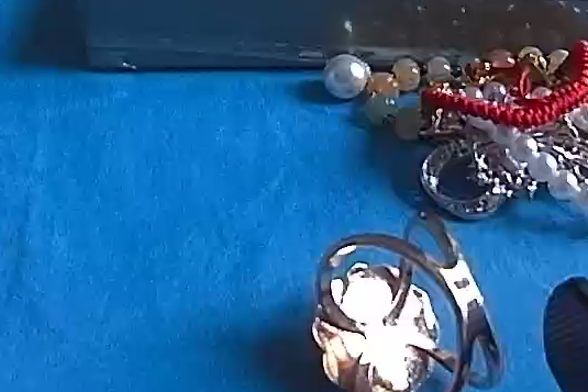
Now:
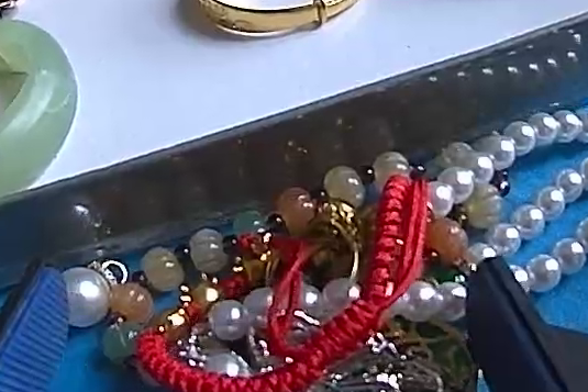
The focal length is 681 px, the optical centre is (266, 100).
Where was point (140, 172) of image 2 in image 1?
out of view
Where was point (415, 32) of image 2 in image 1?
hidden
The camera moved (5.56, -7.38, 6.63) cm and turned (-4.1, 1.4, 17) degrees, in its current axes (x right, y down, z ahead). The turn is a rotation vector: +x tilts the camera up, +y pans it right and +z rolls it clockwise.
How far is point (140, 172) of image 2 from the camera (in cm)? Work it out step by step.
In image 1: out of view, so can't triangulate
Estimated depth ≈ 14.0 cm
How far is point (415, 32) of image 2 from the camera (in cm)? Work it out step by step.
In image 1: hidden, so can't triangulate
Estimated depth ≈ 19.7 cm
